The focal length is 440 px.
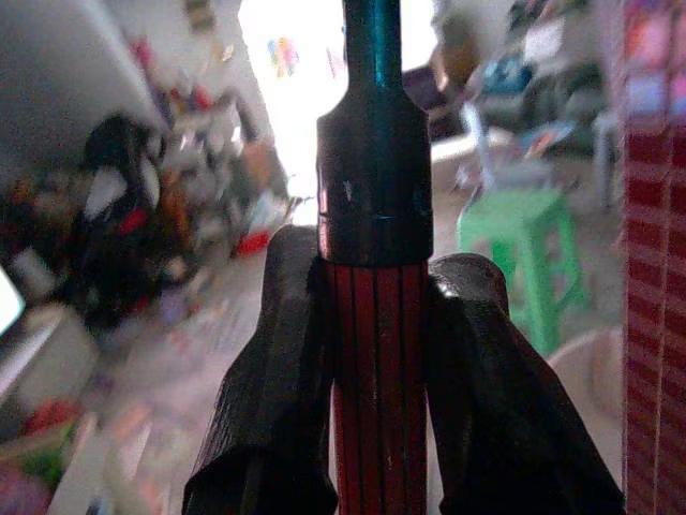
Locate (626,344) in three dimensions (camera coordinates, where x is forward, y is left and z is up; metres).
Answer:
(0.557, -0.357, -0.113)

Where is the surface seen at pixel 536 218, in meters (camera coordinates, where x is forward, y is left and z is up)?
(1.122, -0.487, 0.098)

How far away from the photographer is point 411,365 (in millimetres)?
86

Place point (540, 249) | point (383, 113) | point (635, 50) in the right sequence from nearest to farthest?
1. point (383, 113)
2. point (635, 50)
3. point (540, 249)

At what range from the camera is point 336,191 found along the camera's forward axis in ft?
0.250

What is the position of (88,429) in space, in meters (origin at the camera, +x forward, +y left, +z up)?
(0.878, 0.523, -0.350)

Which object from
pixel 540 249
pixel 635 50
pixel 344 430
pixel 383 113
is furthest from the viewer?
pixel 540 249

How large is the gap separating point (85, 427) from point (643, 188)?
40.43 inches

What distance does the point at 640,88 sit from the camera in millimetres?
416

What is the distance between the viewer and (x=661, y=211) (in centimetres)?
43.4

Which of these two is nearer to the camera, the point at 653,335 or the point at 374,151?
the point at 374,151

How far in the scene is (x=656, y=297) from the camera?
478 millimetres

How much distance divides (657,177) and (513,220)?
28.71 inches

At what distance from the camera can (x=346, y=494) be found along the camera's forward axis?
3.73 inches

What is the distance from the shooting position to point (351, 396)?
0.288 feet

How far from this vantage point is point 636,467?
24.67 inches

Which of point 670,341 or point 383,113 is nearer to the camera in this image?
point 383,113

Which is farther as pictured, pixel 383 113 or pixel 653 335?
pixel 653 335

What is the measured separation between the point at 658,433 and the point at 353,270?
2.162 feet

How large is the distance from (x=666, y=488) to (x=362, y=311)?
71.5 cm

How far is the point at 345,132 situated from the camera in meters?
0.072

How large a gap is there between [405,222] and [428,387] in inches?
1.37
